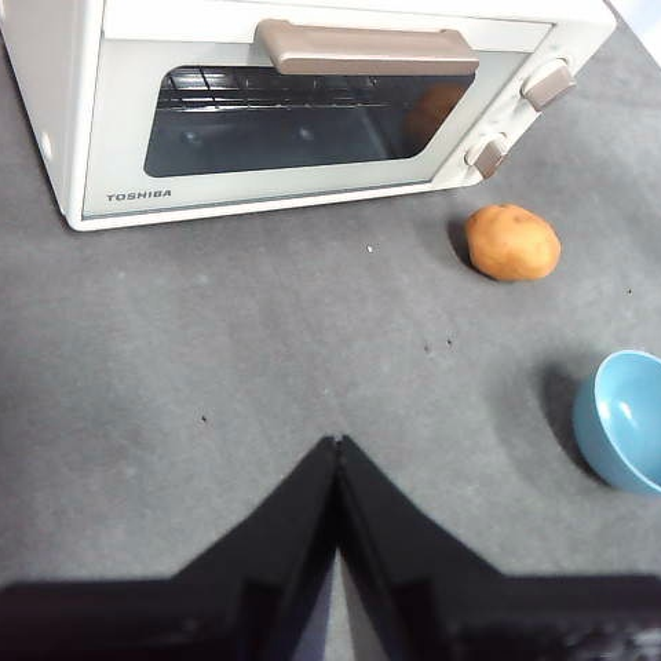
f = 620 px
**Question:** Along the approach axis only, how far from the fingertips to the cream TOSHIBA oven, in metres? Reply in plain English.
**Answer:** 0.253 m ahead.

**Question:** Looking at the gripper, is the cream TOSHIBA oven off to its left or its right? Reply in plain English.
**Answer:** Pretty sure it's left.

